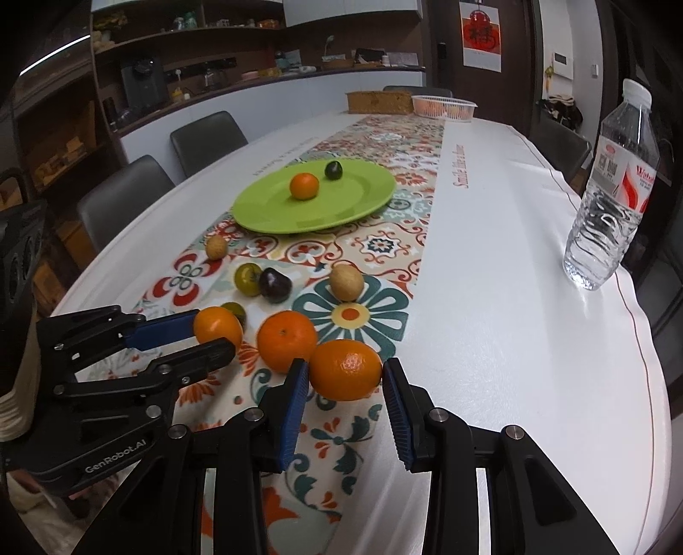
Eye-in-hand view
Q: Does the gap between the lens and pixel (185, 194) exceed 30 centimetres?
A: Yes.
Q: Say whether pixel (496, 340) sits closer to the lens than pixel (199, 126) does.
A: Yes.
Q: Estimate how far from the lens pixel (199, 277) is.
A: 25.5 centimetres.
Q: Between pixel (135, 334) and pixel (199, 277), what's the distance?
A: 14.6 centimetres.
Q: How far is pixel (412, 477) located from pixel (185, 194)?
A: 60.6 centimetres.
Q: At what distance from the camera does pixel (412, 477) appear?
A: 11.8 centimetres.
